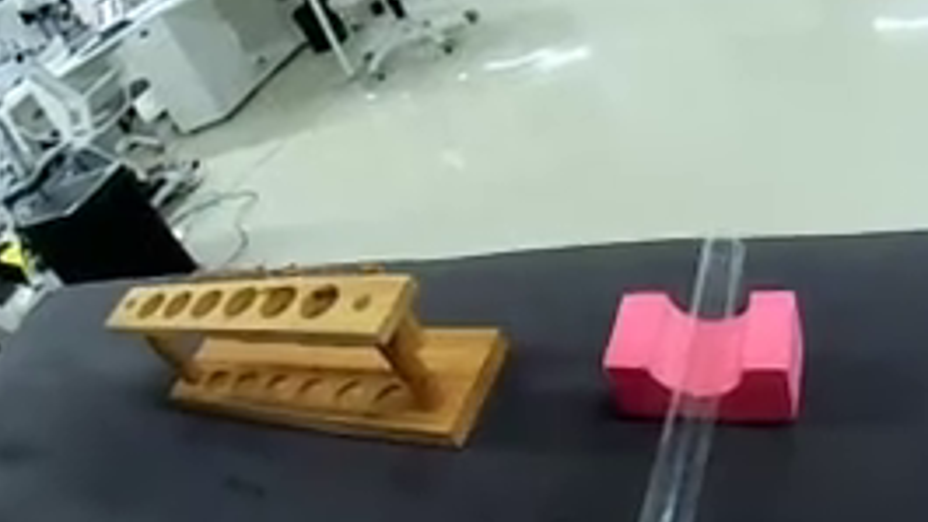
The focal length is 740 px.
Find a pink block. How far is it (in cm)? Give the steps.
Location: (740, 355)
Opposite edges: (607, 357), (800, 357)
Span in the image = 800 - 607 = 193 px
Real span ≈ 8.1 cm
Depth = focal length * real span / span in the image = 740 * 8.1 / 193 = 31.1 cm
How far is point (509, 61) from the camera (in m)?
2.79
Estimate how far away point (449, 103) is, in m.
2.68
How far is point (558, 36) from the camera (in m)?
2.81
